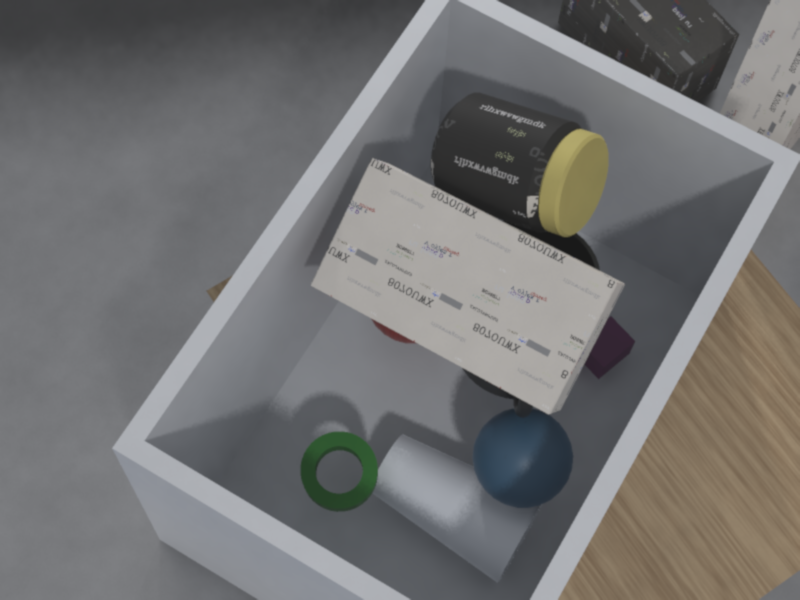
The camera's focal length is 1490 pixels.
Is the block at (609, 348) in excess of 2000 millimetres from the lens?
Nope.
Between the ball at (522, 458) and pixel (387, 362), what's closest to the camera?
The ball at (522, 458).
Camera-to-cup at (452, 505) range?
1003 millimetres.
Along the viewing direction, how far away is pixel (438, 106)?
1097 millimetres.
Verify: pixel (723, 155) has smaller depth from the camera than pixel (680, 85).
Yep.
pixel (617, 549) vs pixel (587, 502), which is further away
Pixel (617, 549).
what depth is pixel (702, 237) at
1057 millimetres.
